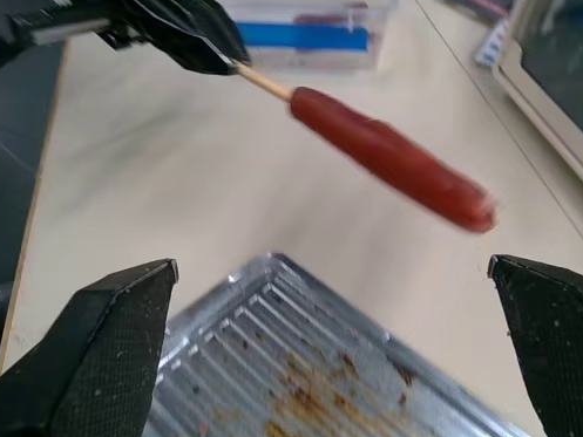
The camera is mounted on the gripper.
Q: what depth is the spot at (317, 397) at
[a] 58.0 cm [b] 38.1 cm [c] 16.4 cm [d] 25.0 cm
A: d
Q: Compute the norm of the vector from the spot at (63, 185) to the spot at (241, 350).
[a] 33.5 cm [b] 19.6 cm
A: b
Q: Work out how far the spot at (78, 191) is from the camera's viewpoint.
[a] 22.5 cm [b] 35.4 cm [c] 55.7 cm
A: b
Q: What's the range from the camera to the spot at (81, 315)?
[a] 23.4 cm [b] 10.5 cm [c] 7.1 cm [d] 15.7 cm
A: c
Q: Need depth of the spot at (235, 340) from the camera.
[a] 27.1 cm [b] 12.4 cm
A: a
